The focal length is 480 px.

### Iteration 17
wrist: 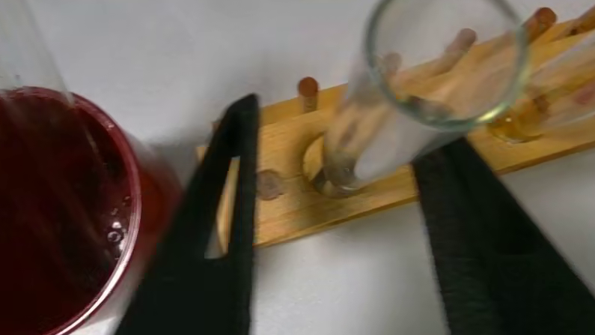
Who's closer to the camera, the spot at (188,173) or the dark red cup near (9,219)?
the dark red cup near (9,219)
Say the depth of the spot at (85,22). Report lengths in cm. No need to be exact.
26cm
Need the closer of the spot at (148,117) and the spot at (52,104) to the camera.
the spot at (52,104)

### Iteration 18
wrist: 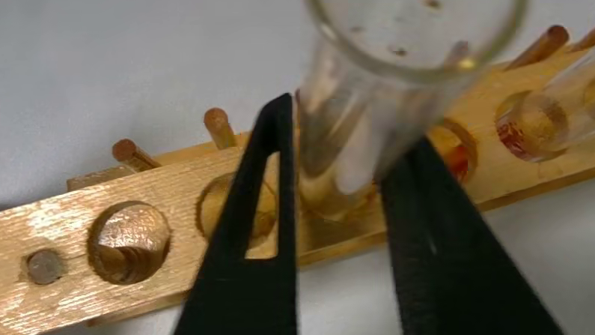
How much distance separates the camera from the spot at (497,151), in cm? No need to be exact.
14cm
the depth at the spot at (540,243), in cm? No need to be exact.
22cm

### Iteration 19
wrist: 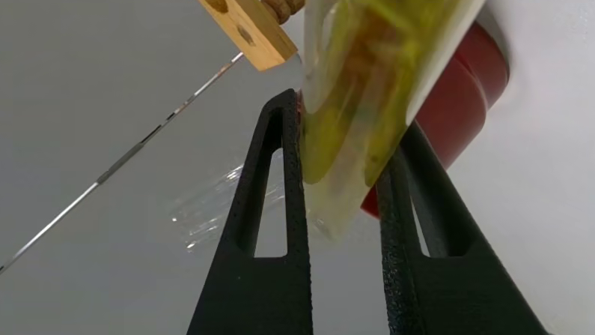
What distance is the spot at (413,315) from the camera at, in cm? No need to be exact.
8cm
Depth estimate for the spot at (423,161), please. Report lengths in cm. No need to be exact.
10cm
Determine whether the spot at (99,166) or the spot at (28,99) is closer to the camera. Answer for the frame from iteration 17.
the spot at (28,99)
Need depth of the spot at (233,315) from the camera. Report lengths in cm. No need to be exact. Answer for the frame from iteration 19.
7cm
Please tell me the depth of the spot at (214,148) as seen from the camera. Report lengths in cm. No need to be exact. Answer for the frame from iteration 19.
42cm
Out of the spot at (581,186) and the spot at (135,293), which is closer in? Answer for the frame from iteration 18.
the spot at (135,293)
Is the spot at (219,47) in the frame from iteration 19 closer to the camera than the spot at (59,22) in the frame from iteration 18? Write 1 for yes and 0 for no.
0
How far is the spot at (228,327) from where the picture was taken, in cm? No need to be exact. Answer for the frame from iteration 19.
7cm
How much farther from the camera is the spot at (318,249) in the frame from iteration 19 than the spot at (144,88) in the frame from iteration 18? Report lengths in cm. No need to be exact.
23cm
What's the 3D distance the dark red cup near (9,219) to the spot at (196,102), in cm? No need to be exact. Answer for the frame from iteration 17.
10cm
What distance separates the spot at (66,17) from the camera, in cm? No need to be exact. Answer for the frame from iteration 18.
25cm
